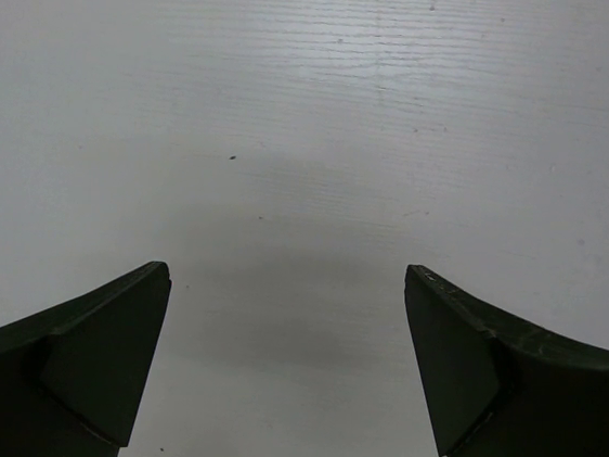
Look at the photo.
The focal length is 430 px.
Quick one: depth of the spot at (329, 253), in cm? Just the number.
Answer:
29.2
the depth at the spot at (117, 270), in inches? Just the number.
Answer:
12.0
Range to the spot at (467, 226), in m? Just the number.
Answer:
0.283
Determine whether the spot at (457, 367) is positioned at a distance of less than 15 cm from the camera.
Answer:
yep
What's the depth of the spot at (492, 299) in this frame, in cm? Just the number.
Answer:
29.3
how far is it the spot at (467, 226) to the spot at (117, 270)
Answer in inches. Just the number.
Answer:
9.7
